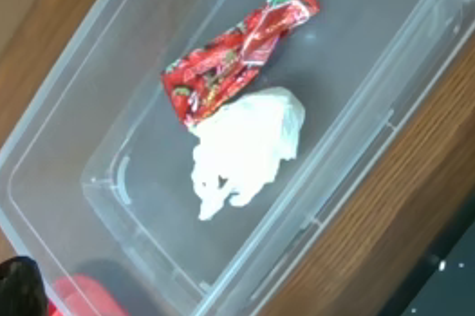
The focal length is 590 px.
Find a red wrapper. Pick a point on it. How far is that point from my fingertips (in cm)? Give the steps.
Where the fingertips would meet: pixel (324, 287), depth ~ 9.5 cm
Red wrapper: pixel (212, 73), depth ~ 43.7 cm
Forward = object depth - fingertip depth = 43.7 - 9.5 = 34.2 cm
Right of the fingertips ~ -8.4 cm
Down from the fingertips ~ -3.4 cm
Straight-line distance = sqrt(forward**2 + right**2 + down**2) = sqrt(34.2**2 + (-8.4)**2 + (-3.4)**2) = 35.4 cm
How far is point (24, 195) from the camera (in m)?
0.402
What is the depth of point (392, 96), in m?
0.385
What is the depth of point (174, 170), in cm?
45.8
